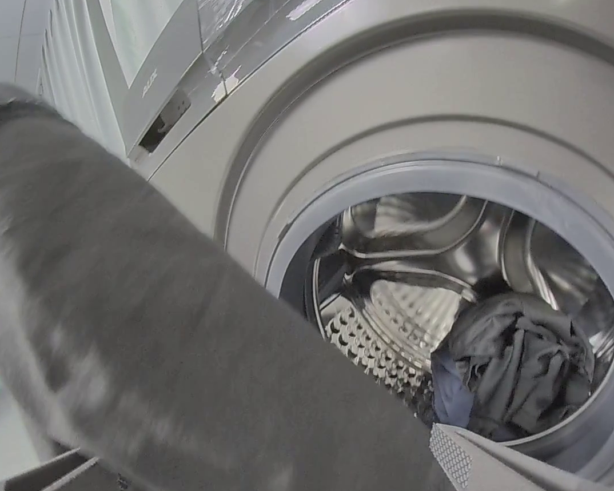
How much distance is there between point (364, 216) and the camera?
53.6 centimetres

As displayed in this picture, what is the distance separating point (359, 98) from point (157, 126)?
224 mm

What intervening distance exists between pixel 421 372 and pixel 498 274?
0.811ft

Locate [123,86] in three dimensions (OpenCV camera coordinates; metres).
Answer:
(-0.830, -0.762, 1.153)

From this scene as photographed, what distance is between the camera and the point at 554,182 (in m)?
0.118

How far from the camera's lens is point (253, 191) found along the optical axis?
24.9cm

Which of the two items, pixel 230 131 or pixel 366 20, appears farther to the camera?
pixel 230 131

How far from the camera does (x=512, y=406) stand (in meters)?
0.252

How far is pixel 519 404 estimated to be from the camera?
249mm

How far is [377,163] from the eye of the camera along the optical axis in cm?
17.4

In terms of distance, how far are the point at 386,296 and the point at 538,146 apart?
1.495ft

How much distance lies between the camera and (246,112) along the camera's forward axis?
212 mm

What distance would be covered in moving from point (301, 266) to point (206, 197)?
11.5 cm

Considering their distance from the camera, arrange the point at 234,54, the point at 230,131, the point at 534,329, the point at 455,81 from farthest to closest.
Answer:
the point at 534,329, the point at 230,131, the point at 234,54, the point at 455,81

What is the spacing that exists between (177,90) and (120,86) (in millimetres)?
1319

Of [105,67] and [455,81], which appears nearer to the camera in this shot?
[455,81]

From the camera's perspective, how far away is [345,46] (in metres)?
0.154

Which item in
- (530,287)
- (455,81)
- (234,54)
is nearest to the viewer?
(455,81)

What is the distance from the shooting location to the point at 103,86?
3.723 feet

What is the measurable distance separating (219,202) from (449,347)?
35.7cm

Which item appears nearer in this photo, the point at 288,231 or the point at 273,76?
the point at 273,76

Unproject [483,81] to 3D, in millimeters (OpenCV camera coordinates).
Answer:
(88, -83, 127)

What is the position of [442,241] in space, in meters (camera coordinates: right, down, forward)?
(0.206, -0.009, 0.436)
